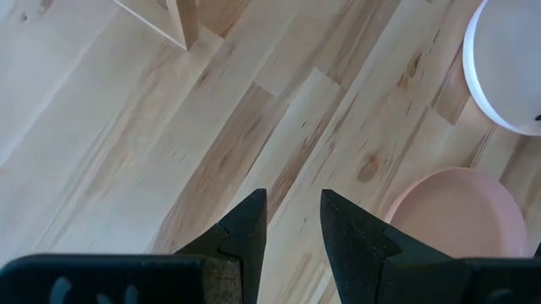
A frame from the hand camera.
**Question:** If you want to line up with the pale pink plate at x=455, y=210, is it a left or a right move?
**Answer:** Right.

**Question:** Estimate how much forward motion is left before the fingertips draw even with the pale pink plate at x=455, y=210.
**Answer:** 6.9 in.

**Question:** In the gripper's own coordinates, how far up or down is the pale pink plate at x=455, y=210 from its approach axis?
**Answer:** Down by 4.4 in.

